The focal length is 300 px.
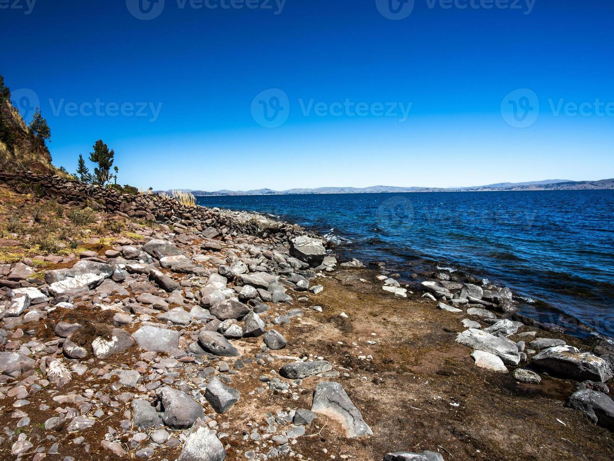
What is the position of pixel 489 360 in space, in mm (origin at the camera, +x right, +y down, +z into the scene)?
(4337, 3106, 7246)

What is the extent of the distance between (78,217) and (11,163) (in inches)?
434

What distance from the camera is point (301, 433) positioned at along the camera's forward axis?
4.46 meters

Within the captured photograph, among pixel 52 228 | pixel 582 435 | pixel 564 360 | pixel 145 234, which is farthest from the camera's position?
pixel 145 234

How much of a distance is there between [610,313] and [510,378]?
763 centimetres

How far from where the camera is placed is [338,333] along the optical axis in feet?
27.0

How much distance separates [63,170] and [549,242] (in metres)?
41.0

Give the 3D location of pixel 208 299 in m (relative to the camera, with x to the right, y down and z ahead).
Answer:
(-2.63, 1.86, 7.97)

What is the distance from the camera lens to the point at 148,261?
9.47m

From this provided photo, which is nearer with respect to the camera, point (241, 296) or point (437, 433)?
point (437, 433)

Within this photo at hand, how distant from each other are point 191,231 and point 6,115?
64.7ft

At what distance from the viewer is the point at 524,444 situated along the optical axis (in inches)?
190

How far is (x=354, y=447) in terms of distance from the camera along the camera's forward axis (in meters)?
4.35

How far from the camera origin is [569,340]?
29.7 ft

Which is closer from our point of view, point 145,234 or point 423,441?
point 423,441

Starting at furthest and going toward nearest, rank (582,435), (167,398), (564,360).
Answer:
(564,360)
(582,435)
(167,398)

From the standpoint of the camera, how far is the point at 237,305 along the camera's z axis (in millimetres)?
7900

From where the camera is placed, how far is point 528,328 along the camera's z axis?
380 inches

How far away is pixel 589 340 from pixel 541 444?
626 cm

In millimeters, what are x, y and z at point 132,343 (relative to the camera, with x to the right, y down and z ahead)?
(-3351, 2168, 5693)

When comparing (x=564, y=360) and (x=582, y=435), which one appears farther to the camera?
(x=564, y=360)

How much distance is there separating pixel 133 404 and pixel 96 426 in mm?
499

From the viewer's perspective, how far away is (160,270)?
30.7ft
